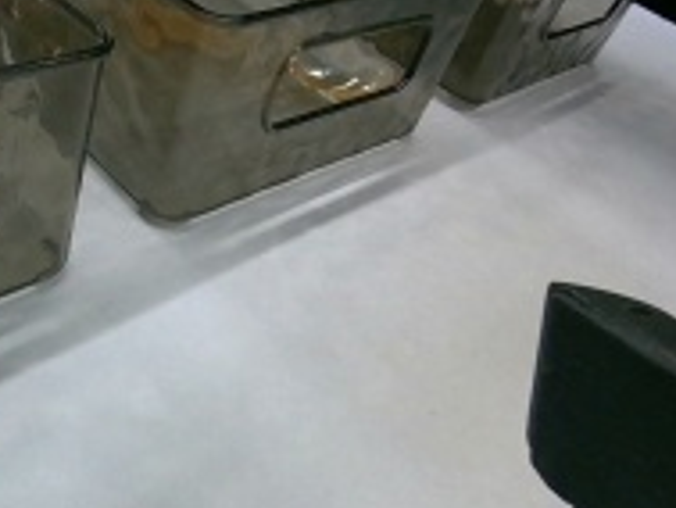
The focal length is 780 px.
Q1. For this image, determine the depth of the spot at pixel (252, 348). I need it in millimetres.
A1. Around 230mm.

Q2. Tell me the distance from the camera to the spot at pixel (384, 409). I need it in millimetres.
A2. Around 231mm.

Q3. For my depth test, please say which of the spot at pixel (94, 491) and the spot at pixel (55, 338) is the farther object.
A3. The spot at pixel (55, 338).

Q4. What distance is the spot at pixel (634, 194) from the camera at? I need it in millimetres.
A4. Around 383mm.

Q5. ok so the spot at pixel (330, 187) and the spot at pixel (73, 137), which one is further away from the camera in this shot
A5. The spot at pixel (330, 187).

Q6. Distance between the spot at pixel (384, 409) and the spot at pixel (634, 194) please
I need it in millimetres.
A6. Around 206mm.

